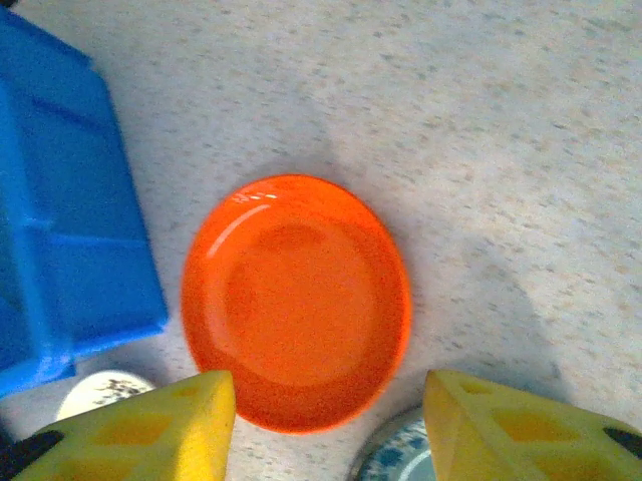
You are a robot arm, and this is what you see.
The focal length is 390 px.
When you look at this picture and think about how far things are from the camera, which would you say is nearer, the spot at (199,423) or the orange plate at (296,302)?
the spot at (199,423)
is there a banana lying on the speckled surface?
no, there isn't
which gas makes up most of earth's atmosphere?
nitrogen
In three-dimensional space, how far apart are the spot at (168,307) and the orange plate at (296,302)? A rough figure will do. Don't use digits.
eleven centimetres
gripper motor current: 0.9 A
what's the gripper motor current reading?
the gripper motor current is 0.9 A.
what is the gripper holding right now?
the gripper isn't holding anything, its fingers are open.
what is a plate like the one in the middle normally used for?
it's normally used for serving or eating food.
